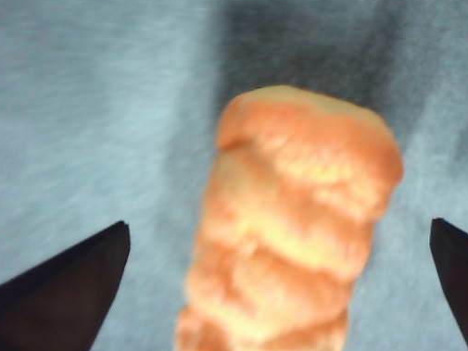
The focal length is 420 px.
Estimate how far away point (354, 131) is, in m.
0.107
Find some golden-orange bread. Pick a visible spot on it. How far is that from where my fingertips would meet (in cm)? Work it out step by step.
Where the fingertips would meet: at (283, 233), depth: about 12.3 cm
Golden-orange bread: at (322, 141), depth: about 10.6 cm
Ahead = object depth - fingertip depth = 10.6 - 12.3 = -1.7 cm
Right of the fingertips: about 1.0 cm
Down from the fingertips: about -2.8 cm
Straight-line distance = sqrt(ahead^2 + right^2 + down^2) = sqrt((-1.7)^2 + 1.0^2 + (-2.8)^2) = 3.4 cm
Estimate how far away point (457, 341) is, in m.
0.168
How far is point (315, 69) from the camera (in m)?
0.144
